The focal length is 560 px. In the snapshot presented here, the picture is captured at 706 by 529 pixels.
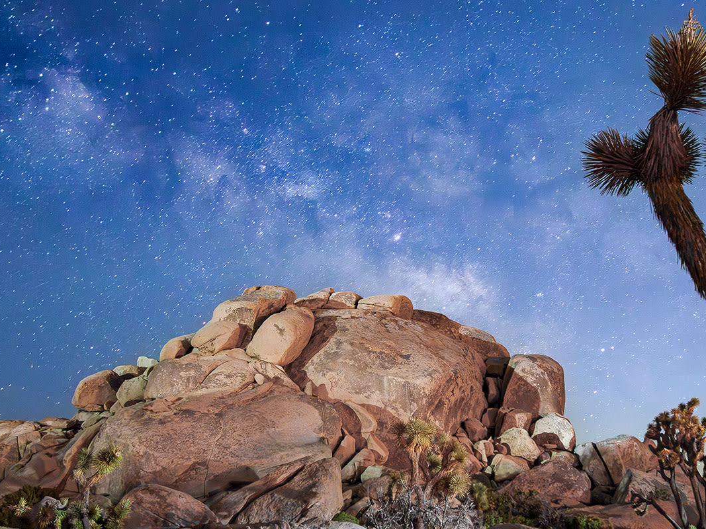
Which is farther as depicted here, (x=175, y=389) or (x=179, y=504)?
(x=175, y=389)

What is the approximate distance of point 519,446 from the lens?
17075mm

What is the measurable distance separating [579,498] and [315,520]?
7.55 m

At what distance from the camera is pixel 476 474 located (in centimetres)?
1564

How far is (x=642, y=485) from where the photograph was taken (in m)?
13.4

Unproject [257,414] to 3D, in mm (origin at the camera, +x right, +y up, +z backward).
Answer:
(-2548, -4191, -16493)

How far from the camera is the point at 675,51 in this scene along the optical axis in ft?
32.5

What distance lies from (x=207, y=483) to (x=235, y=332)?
5.69m

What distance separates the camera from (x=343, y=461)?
16097mm

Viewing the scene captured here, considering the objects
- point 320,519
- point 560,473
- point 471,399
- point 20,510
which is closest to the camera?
point 20,510

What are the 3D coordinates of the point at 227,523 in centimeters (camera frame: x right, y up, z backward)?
(-243, -526, -1209)

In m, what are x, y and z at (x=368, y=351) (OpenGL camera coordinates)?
(0.60, -2.90, -18.96)

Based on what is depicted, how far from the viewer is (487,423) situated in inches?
751

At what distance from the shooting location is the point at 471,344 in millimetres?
21875

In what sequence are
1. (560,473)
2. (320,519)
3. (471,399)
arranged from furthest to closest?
(471,399) > (560,473) > (320,519)

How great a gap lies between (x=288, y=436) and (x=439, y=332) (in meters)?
7.63

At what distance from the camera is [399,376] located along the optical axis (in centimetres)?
1828

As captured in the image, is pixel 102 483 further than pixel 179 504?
Yes

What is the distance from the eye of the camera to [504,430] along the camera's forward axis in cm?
1823

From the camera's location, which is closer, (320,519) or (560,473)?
(320,519)

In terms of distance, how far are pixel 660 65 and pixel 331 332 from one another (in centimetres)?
1314

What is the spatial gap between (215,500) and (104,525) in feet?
9.21

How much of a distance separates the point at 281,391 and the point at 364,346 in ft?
10.5
